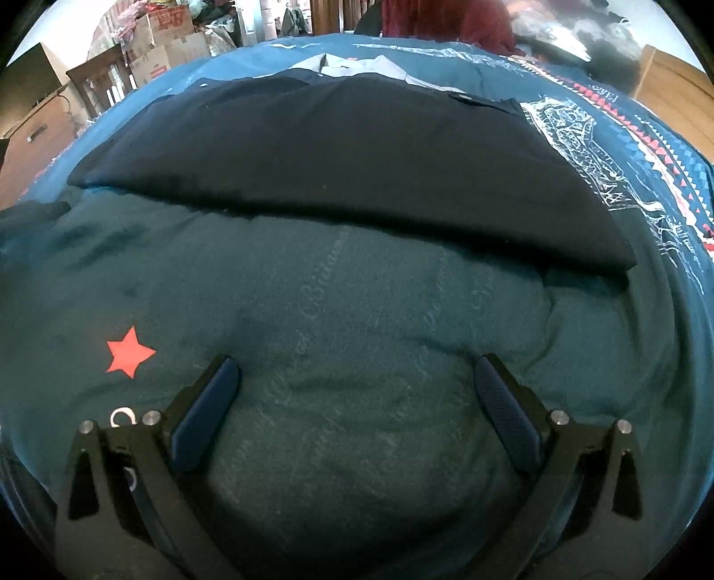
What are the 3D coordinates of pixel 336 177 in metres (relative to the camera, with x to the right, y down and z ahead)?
(-0.009, -0.060, 0.143)

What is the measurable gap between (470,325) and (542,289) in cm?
5.1

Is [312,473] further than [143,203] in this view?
No

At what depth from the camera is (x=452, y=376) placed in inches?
3.75

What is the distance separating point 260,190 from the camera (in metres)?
0.145

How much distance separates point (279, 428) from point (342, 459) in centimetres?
2.5

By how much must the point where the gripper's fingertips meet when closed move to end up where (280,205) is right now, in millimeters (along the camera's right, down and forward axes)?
(-40, -80, 13)

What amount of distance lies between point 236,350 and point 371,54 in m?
0.673

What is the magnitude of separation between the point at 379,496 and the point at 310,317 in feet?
0.237

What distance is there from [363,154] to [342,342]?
110 millimetres

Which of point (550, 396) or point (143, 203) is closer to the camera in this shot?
point (550, 396)

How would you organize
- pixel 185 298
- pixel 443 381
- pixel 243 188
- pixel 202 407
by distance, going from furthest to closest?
pixel 243 188 > pixel 185 298 > pixel 443 381 > pixel 202 407

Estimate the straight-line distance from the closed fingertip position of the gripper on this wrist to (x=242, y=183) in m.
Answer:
0.122

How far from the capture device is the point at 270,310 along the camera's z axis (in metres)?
0.111

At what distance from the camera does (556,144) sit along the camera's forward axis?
23.7cm

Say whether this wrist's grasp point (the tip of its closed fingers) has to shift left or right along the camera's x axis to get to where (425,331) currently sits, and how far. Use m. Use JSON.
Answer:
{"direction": "right", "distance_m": 0.028}

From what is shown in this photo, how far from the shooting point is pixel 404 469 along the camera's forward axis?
0.239ft

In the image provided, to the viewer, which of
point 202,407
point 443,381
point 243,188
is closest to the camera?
point 202,407

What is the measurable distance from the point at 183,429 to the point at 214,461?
0.071 feet

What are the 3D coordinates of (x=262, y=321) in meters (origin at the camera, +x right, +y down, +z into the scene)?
(-0.038, 0.015, 0.109)

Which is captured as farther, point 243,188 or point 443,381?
point 243,188

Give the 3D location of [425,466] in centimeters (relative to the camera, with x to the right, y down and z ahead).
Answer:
(2.4, 6.0, 7.3)

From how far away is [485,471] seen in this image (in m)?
0.067

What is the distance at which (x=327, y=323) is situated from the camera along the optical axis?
0.107 metres

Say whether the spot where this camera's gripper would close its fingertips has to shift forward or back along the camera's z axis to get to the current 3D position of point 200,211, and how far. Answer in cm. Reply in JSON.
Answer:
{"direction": "forward", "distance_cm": 2.8}

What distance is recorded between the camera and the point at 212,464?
0.223 ft

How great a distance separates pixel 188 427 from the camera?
0.201 feet
